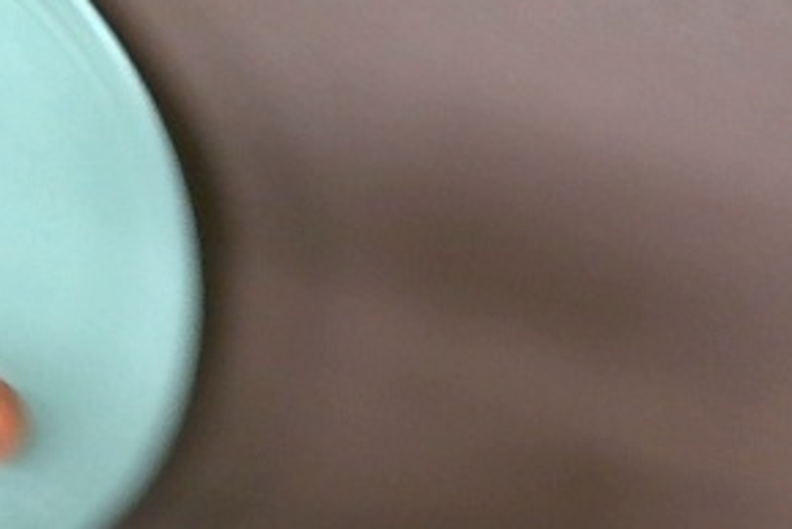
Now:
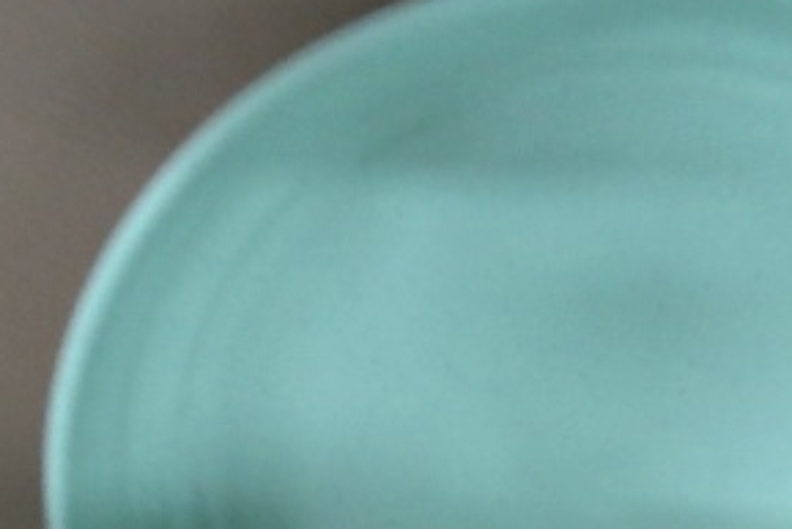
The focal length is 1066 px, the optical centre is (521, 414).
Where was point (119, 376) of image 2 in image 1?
out of view
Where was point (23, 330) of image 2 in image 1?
out of view
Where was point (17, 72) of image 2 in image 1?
out of view
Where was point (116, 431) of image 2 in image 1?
out of view
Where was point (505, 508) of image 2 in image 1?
out of view
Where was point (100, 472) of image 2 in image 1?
out of view
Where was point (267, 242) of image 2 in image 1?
out of view
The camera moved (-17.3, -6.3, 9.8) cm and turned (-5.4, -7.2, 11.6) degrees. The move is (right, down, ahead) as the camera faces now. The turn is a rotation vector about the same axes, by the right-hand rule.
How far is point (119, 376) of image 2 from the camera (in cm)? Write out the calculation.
In image 1: out of view, so can't triangulate
Depth: about 17.2 cm
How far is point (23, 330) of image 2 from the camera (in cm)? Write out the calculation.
In image 1: out of view, so can't triangulate
Depth: about 19.2 cm
